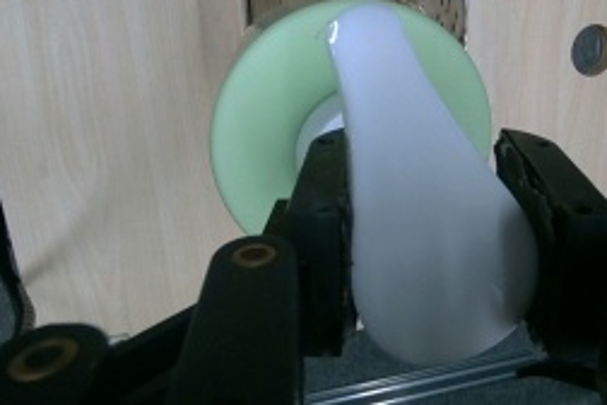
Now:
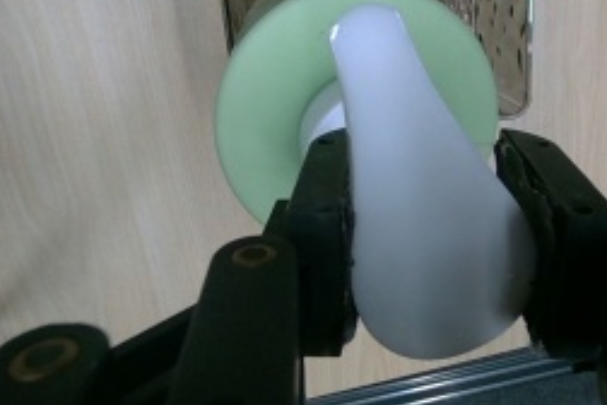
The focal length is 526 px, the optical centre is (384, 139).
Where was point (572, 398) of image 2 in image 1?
[515, 404]
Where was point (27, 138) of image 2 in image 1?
[73, 111]
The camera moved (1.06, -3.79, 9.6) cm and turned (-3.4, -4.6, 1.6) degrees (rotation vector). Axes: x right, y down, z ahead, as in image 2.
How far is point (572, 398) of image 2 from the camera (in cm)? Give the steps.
Same point in image 1: (515, 404)
Lens distortion: small
Corrected for the turn = (515, 404) rotated by (3.4, 4.6, -1.6) degrees = (564, 367)
Disparity in y = 367 - 398 = -31 px
Pixels from centre = 367 - 139 = 228 px
Depth = (focal length · move down - pixels from centre · move ahead) / disparity = (526 · (-3.79) - 228 · 9.6) / (-31) = (-1993.54 - 2188.8) / (-31) = -4182.34 / (-31) = 134.9 cm
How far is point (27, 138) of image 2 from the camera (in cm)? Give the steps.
Same point in image 1: (73, 111)
Lens distortion: small
Corrected for the turn = (73, 111) rotated by (3.4, 4.6, -1.6) degrees = (125, 89)
Disparity in x = 125 - 27 = 98 px
Pixels from centre = 125 - 384 = -259 px
Depth = (focal length · move right - pixels from centre · move ahead) / disparity = (526 · 1.06 - (-259) · 9.6) / 98 = (557.56 - (-2486.4)) / 98 = 3043.96 / 98 = 31.1 cm
